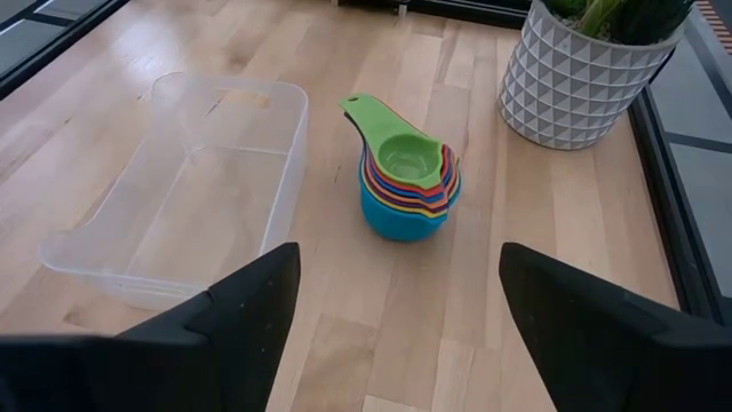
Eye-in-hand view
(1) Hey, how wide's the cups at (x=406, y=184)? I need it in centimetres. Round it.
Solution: My estimate is 8cm.
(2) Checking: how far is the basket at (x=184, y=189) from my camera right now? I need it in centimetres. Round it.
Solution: Roughly 36cm.
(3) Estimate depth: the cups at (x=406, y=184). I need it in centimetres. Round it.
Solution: That's 28cm.
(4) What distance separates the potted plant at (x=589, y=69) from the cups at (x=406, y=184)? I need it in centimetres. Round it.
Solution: Around 21cm.
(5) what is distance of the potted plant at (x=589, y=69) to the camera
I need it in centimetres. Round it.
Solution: 33cm.
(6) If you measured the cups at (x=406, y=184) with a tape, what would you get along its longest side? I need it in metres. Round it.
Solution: It's about 0.11m long.
